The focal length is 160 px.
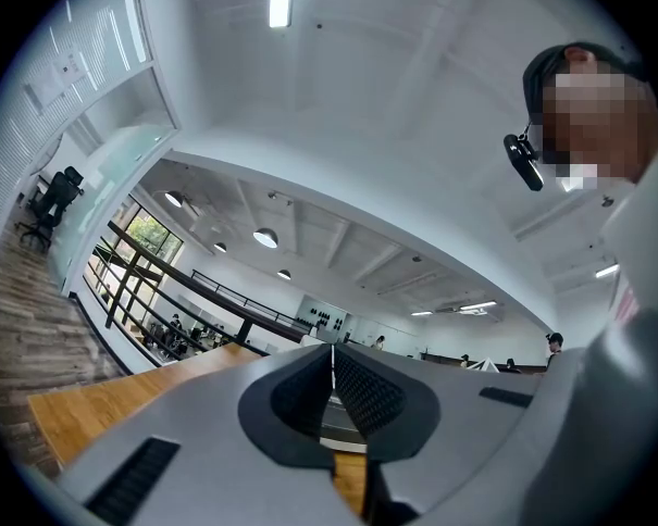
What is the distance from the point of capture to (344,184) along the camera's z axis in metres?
1.56

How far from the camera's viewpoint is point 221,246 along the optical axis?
234.06 inches

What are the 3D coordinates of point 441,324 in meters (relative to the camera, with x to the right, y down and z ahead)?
(4.632, 2.545, 5.771)

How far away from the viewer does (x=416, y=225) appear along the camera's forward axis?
4.988 ft

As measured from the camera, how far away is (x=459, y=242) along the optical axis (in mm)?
1577

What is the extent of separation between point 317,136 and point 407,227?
160.9cm

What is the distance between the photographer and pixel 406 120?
68.08 inches

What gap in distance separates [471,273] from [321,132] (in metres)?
2.57

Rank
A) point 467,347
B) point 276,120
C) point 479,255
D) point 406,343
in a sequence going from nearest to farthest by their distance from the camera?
1. point 479,255
2. point 276,120
3. point 467,347
4. point 406,343

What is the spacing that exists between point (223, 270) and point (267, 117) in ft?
20.82

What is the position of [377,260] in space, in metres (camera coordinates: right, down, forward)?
(1.567, -0.090, 5.129)

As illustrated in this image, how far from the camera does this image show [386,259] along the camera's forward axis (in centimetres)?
469.4

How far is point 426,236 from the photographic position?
4.895 feet

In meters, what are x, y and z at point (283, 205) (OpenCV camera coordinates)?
(-1.269, -1.591, 4.351)

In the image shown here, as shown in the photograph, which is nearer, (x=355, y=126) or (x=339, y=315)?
(x=355, y=126)

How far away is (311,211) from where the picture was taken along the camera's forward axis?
4.31 meters

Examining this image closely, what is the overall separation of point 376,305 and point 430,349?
9.643 ft

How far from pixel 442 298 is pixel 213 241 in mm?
9525

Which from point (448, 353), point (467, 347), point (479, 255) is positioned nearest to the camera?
point (479, 255)

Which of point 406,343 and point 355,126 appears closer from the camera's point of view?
point 355,126

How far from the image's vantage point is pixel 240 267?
6636mm

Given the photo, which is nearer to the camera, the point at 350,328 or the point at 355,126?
the point at 355,126

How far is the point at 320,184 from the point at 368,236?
319.9 cm
